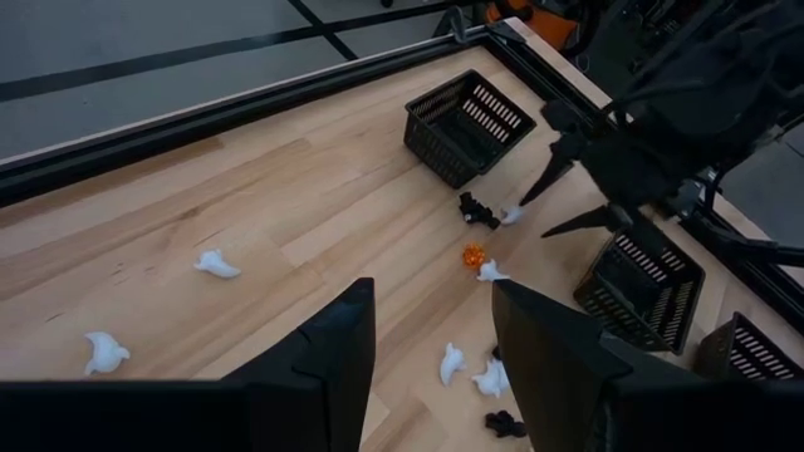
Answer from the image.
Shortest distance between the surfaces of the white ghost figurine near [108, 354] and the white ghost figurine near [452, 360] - 0.228 meters
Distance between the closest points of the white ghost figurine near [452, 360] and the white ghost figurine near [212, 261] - 0.182 meters
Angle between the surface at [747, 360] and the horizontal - 63°
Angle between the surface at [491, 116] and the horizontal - 70°
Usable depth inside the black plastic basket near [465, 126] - 0.048 meters
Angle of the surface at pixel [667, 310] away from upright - 3°
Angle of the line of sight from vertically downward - 40°
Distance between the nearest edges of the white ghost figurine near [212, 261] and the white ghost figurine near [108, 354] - 0.070 meters
